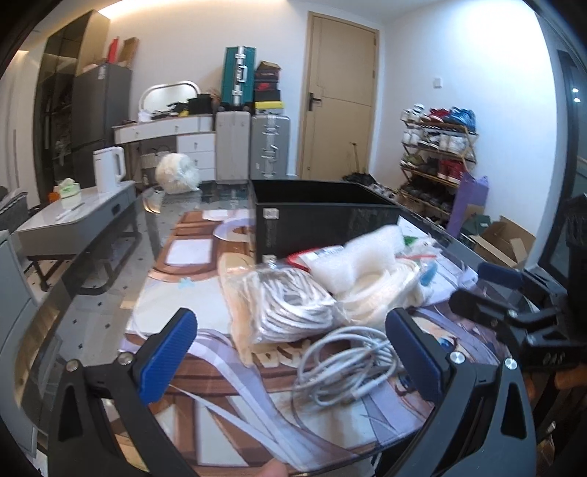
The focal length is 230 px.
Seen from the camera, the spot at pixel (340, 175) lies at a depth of 262.4 centimeters.
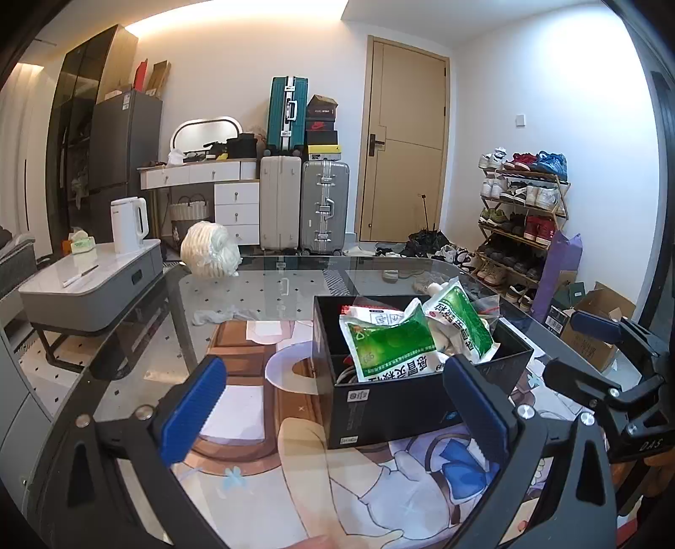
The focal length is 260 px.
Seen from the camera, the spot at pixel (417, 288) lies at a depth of 48.7 centimeters.
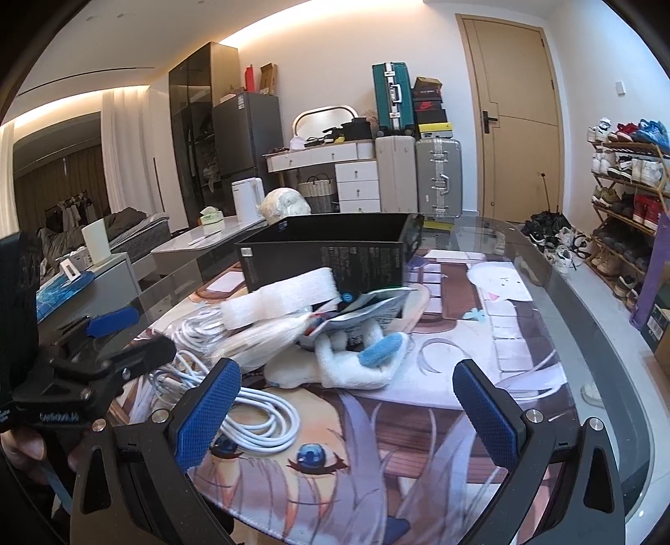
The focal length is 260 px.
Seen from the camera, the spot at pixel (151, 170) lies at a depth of 241.9 centimeters.
